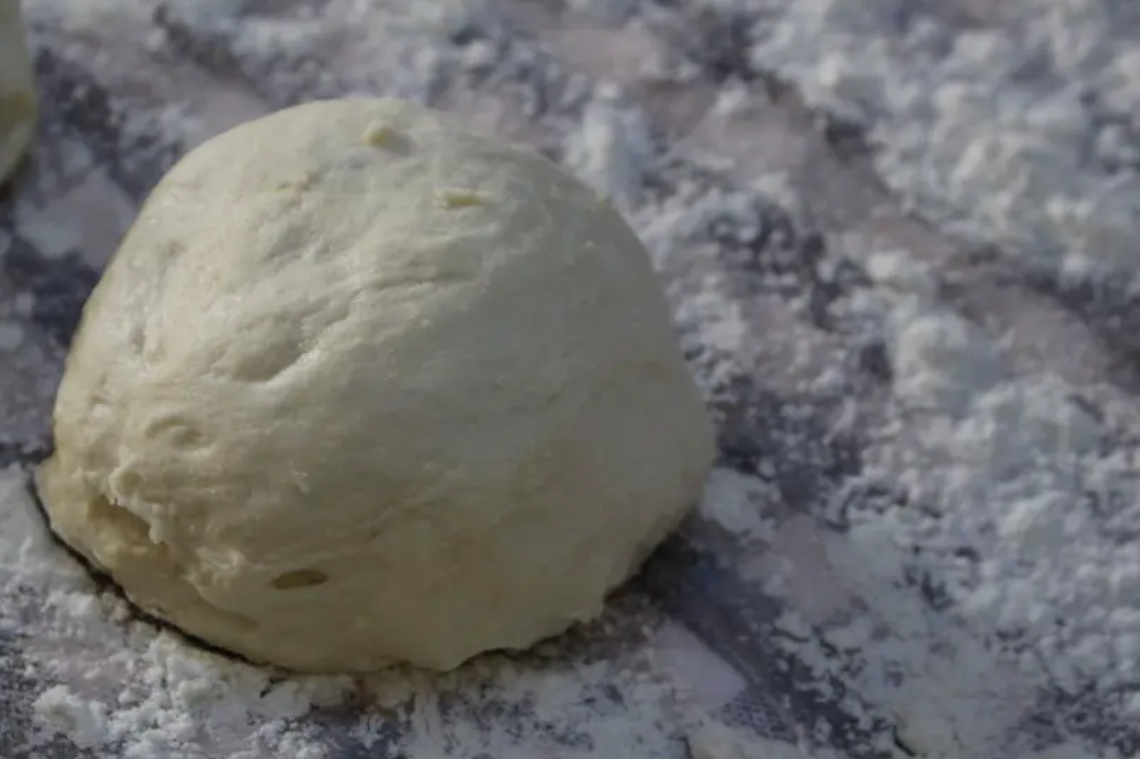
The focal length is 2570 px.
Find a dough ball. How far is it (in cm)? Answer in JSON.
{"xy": [374, 394], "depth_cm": 30.7}
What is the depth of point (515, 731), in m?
0.326
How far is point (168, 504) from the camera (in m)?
0.318
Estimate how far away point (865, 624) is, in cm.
33.7
